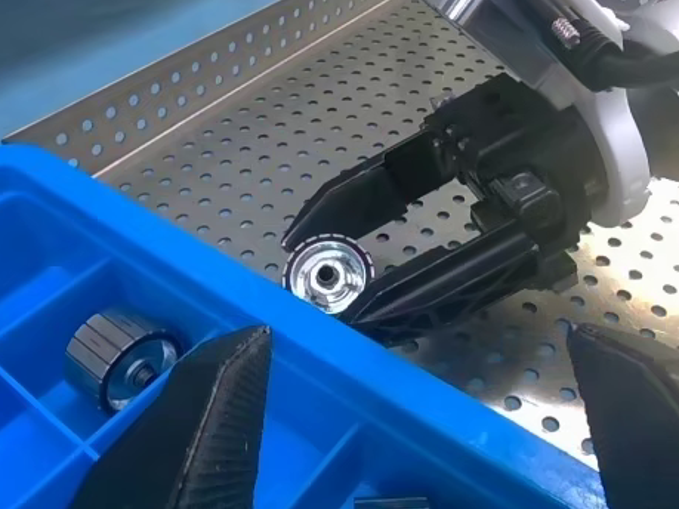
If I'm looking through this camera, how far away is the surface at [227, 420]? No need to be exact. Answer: About 8 centimetres
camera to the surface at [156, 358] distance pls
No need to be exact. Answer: About 19 centimetres
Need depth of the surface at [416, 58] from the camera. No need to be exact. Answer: About 39 centimetres
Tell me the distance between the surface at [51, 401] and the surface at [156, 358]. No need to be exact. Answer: About 4 centimetres
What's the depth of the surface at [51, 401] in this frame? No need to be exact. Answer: About 20 centimetres
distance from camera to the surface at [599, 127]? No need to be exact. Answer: About 17 centimetres
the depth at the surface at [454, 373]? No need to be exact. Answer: About 22 centimetres
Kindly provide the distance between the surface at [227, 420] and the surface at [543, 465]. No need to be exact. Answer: About 9 centimetres
